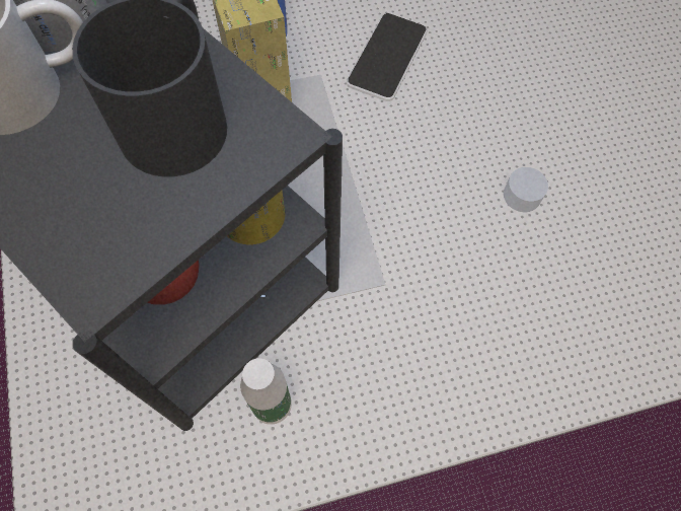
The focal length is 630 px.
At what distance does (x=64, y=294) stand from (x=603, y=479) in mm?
1363

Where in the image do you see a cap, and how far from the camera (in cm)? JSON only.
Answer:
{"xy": [525, 189], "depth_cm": 82.4}

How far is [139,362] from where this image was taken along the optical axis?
58.1 centimetres

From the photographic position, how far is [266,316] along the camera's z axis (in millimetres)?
762

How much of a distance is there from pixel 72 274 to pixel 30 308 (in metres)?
0.385

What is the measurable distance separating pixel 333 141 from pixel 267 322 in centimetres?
32.2

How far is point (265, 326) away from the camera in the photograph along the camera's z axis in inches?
29.79

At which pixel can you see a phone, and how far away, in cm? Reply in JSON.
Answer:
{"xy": [386, 57], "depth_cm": 94.1}

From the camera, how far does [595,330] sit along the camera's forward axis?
2.549ft

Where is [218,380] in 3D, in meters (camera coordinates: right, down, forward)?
(-0.140, 0.144, 0.730)

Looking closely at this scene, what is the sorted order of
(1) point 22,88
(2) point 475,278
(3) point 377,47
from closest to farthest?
(1) point 22,88 < (2) point 475,278 < (3) point 377,47

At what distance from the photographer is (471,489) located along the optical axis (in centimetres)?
142.3

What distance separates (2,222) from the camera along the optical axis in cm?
46.6

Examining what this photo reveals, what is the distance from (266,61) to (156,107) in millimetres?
390

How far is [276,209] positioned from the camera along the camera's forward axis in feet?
1.943

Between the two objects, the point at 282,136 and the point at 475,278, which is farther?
the point at 475,278

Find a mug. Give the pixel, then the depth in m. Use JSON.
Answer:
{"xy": [149, 60], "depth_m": 0.480}

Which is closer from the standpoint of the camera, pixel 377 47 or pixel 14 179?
pixel 14 179

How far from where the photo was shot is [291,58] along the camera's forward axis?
948 mm

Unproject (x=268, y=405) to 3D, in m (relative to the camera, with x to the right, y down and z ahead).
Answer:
(-0.072, 0.149, 0.632)
